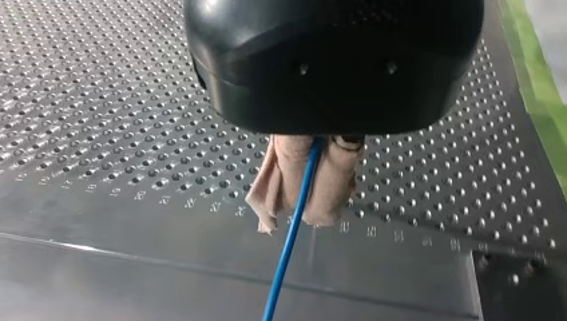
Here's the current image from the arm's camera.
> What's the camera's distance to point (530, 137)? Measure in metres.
0.384 m
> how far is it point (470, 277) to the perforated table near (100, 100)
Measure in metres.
0.360 m
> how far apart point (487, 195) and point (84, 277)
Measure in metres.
0.305 m
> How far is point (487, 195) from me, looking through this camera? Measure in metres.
0.331 m
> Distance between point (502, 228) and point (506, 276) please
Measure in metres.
0.047 m
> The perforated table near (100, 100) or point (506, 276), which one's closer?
point (506, 276)
